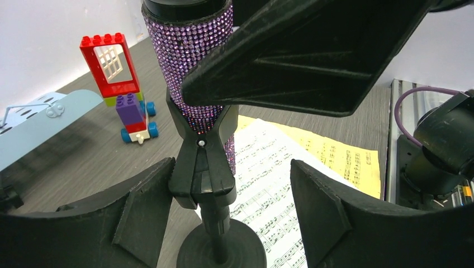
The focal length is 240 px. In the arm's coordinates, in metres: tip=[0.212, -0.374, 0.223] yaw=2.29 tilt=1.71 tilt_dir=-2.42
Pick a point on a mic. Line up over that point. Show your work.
Mic: at (190, 24)
Spot straight below the gripper: (232, 164)
Error right in the picture ≈ -0.014 m
Error up in the picture ≈ 0.003 m
Picture right, in the arm's axes = (cos(yaw), sin(yaw)) = (cos(2.29), sin(2.29)) = (-0.659, 0.752)
Picture up, in the arm's axes = (-sin(yaw), cos(yaw)) = (-0.752, -0.659)
Move = error right × picture right + error up × picture up = -0.014 × (-0.659, 0.752) + 0.003 × (-0.752, -0.659) = (0.007, -0.013) m
New position = tip + move = (0.212, -0.374) + (0.007, -0.013) = (0.219, -0.387) m
Distance to move = √(0.007² + (-0.013)²) = 0.015 m
Lined up before moving (within 0.02 m)? 0.015 < 0.02, so yes
